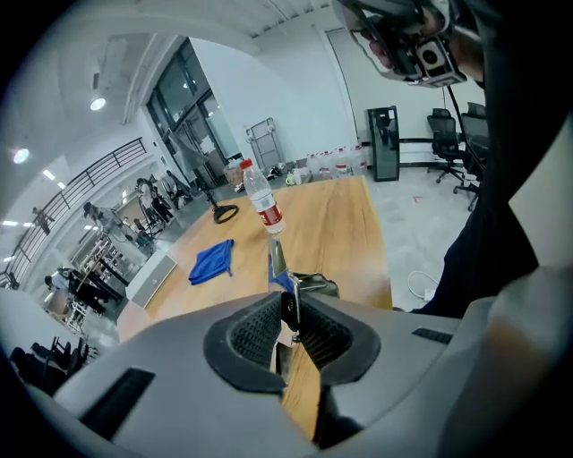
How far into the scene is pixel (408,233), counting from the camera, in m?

1.01 m

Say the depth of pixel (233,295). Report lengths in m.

0.30 m

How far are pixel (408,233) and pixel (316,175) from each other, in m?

1.78 m

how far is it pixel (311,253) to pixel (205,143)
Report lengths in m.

4.38 m

